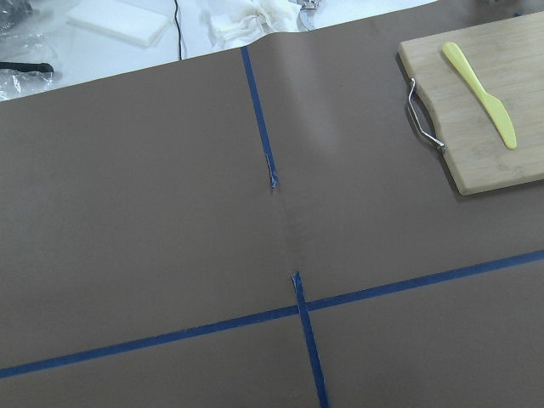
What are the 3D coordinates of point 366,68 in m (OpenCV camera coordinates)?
(0.133, -0.195, 0.559)

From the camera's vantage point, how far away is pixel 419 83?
0.52 metres

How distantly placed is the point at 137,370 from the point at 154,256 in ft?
0.42

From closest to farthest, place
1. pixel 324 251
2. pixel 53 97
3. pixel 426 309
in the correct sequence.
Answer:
pixel 426 309 → pixel 324 251 → pixel 53 97

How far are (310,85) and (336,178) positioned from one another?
5.96 inches

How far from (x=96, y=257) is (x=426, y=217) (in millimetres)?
400

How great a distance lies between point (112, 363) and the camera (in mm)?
433

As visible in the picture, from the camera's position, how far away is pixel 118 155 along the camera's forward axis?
54.4 cm

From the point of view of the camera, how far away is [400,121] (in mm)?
519

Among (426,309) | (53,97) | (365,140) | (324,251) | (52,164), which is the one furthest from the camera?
(53,97)

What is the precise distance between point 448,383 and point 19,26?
955 millimetres

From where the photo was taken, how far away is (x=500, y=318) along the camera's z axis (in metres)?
0.41

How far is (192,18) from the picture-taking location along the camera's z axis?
0.78 metres

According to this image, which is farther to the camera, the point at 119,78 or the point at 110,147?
the point at 119,78

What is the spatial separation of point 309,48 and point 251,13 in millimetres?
225

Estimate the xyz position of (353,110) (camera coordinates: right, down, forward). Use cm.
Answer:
(10.9, -13.0, 53.3)

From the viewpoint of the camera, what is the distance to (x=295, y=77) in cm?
56.6

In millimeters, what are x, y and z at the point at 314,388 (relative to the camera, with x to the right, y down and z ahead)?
(42, 185, 402)

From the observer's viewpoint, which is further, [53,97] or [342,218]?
[53,97]

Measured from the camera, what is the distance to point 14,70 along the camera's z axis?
74.1 centimetres

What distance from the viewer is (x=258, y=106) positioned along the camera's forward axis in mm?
553

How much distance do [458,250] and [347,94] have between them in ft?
0.82

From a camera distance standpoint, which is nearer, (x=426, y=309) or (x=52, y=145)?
(x=426, y=309)
